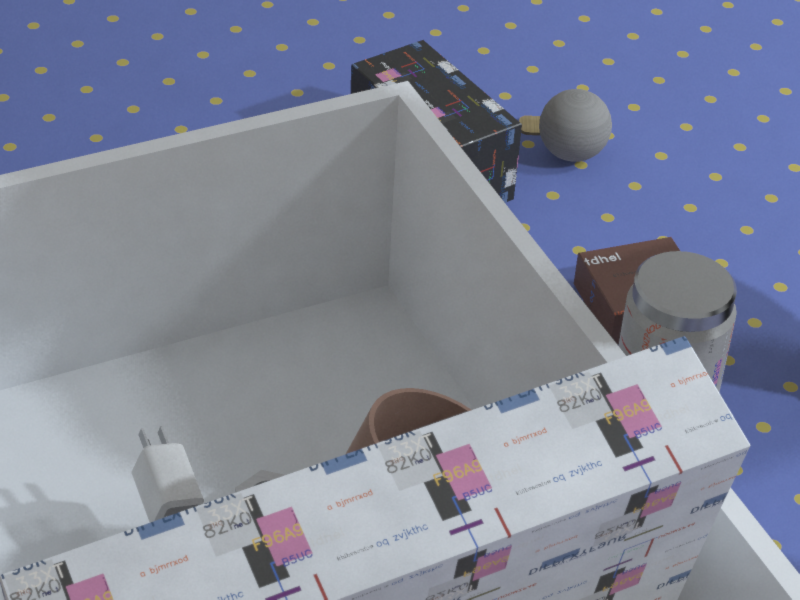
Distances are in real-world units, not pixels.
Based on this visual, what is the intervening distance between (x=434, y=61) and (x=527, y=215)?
0.140 m

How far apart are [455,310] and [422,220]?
6.6 cm

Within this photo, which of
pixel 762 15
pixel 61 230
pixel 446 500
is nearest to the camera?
pixel 446 500

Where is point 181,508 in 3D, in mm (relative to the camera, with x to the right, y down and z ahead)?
(-129, 123, 1107)

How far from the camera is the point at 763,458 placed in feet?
4.084

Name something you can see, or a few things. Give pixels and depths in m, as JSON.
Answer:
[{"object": "charger", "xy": [165, 478], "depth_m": 1.111}]

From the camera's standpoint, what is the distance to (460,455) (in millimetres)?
800

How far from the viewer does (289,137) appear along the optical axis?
1226 millimetres

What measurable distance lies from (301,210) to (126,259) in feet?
0.408

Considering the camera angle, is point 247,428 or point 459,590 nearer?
point 459,590

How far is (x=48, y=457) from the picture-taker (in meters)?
1.212

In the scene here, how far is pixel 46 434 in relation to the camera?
1.227 meters

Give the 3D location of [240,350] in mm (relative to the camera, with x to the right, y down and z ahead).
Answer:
(-110, 35, 1296)

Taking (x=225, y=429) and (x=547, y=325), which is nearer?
(x=547, y=325)

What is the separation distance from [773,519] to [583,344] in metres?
0.216

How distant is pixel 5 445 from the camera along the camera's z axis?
1.218 meters

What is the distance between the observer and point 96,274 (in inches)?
48.35

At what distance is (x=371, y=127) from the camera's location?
4.106ft
